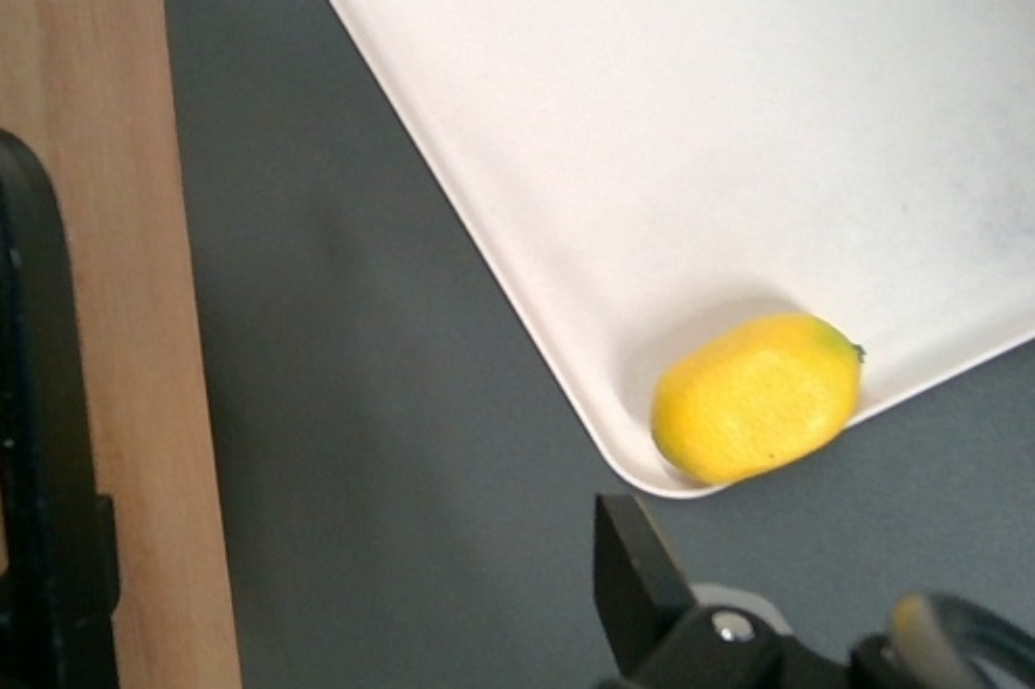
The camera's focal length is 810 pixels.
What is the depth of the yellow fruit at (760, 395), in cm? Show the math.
Actual size ≈ 8.1 cm
Opposite edges: (660, 446), (858, 347)
Size in pixels = √((858 − 660)² + (446 − 347)²) = 221 px
Distance from the camera = focal length × actual size / size in pixels = 810 × 8.1 / 221 = 29.7 cm
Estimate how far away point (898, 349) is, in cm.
32.1
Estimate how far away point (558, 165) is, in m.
0.353
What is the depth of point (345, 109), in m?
0.380
